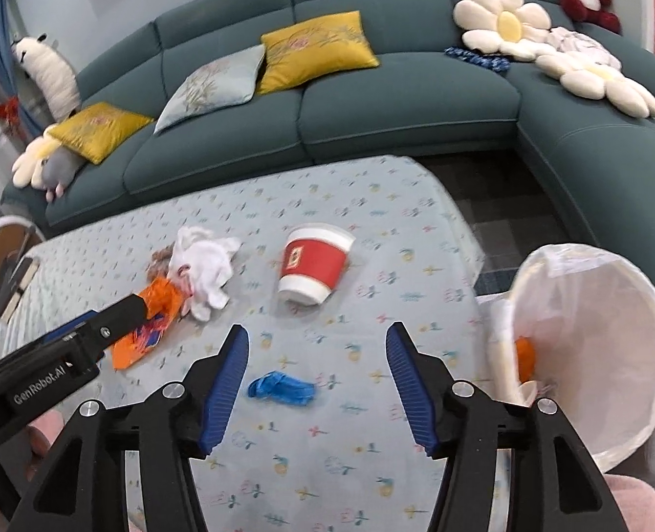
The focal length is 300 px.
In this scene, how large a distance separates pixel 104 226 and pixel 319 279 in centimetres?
59.1

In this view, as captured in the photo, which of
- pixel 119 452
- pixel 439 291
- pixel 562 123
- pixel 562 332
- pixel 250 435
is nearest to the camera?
pixel 119 452

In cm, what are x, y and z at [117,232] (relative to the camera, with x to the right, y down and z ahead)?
(-45.8, -7.1, 54.6)

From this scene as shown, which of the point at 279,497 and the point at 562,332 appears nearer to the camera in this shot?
the point at 279,497

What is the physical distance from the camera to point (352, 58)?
0.833m

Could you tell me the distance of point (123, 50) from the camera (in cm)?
105.1

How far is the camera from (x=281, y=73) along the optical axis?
0.898 meters

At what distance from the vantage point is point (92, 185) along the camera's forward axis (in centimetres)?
96.0

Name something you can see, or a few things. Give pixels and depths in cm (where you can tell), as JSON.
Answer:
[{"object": "round side table", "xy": [5, 251]}, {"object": "white-lined trash bin", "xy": [589, 358]}, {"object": "wrapper", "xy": [151, 324]}, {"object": "cup", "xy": [313, 265], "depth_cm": 32.9}, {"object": "blue scrap", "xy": [281, 386], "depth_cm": 27.6}, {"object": "tissue", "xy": [205, 265], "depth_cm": 36.2}]

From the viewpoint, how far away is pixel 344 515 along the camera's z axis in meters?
0.198

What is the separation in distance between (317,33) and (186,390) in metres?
1.184

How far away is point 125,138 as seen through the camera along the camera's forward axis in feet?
3.641

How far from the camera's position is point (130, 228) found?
0.540m

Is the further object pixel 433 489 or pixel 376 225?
pixel 376 225

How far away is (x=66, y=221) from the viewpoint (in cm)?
102.2

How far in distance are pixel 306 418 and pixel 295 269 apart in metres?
0.156

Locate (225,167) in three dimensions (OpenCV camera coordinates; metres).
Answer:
(-0.322, -0.309, 0.889)

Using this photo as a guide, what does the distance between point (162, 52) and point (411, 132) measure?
134.3cm
